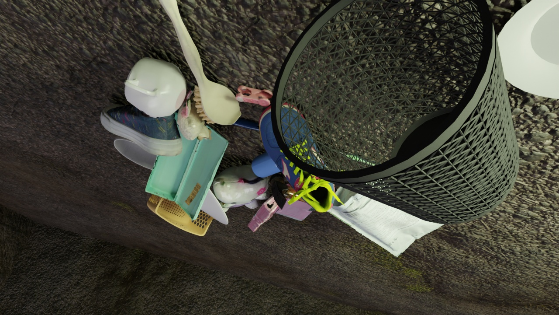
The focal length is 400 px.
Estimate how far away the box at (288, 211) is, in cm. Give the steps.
Edge pixels: (248, 223), (311, 208)
Actual size ~ 17.1 cm
Size in pixels = sqrt((311 - 248)**2 + (223 - 208)**2) = 65 px
Distance = focal length * actual size / size in pixels = 400 * 17.1 / 65 = 105.2 cm
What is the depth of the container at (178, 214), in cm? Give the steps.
Edge pixels: (147, 203), (209, 226)
Actual size ~ 19.0 cm
Size in pixels = sqrt((209 - 147)**2 + (226 - 203)**2) = 66 px
Distance = focal length * actual size / size in pixels = 400 * 19.0 / 66 = 115.2 cm
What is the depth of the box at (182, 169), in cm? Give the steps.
Edge pixels: (211, 128), (179, 206)
Actual size ~ 16.6 cm
Size in pixels = sqrt((211 - 179)**2 + (206 - 128)**2) = 84 px
Distance = focal length * actual size / size in pixels = 400 * 16.6 / 84 = 79.0 cm
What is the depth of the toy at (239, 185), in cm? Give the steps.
Edge pixels: (211, 186), (268, 186)
Actual size ~ 13.6 cm
Size in pixels = 268 - 211 = 57 px
Distance = focal length * actual size / size in pixels = 400 * 13.6 / 57 = 95.4 cm
